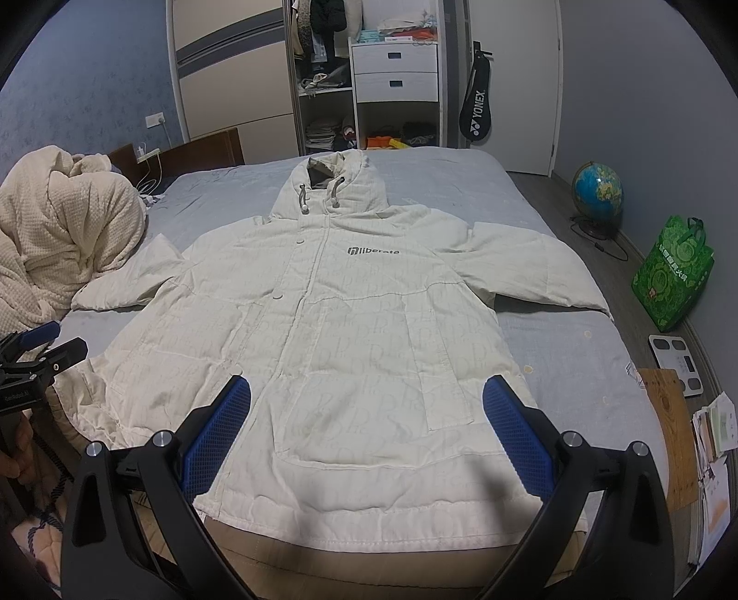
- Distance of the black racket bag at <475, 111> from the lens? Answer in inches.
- 62 in
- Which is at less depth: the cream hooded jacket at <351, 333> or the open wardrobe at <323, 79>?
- the cream hooded jacket
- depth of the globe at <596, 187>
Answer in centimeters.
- 95 cm
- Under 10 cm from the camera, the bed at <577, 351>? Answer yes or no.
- no
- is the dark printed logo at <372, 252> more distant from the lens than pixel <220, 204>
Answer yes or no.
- no
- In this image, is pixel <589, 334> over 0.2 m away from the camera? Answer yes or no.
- yes
